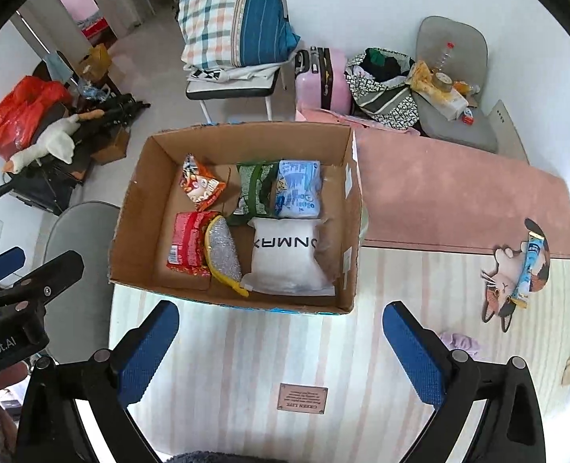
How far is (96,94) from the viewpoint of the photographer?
1244 millimetres

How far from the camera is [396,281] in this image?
363 millimetres

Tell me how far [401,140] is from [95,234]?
66.7cm

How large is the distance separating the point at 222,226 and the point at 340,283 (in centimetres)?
20.2

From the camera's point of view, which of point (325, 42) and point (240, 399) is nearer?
point (240, 399)

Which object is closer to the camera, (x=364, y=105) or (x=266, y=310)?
(x=266, y=310)

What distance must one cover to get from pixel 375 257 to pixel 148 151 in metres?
0.425

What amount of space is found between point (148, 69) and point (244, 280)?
267.9 cm

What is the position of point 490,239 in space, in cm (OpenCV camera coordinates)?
(40.8, 1.5, 36.1)

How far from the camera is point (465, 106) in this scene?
73.2 cm

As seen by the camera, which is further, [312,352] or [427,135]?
[427,135]

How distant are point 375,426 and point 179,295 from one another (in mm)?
372

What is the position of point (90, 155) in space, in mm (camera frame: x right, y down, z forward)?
(-1477, -586, 1373)

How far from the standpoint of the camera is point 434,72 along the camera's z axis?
768mm

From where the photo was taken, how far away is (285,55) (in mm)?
867

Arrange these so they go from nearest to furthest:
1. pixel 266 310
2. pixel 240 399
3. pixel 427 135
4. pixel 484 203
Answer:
pixel 266 310, pixel 240 399, pixel 484 203, pixel 427 135

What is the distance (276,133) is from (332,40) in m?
0.934

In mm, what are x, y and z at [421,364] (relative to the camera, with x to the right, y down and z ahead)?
(52, 51, 73)

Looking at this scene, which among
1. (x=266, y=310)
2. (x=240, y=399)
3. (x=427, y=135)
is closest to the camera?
(x=266, y=310)

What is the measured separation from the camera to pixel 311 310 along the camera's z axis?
0.253 m

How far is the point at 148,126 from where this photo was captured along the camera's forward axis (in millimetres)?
1526

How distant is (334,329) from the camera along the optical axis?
13.83 inches

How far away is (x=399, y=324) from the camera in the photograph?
0.096 meters
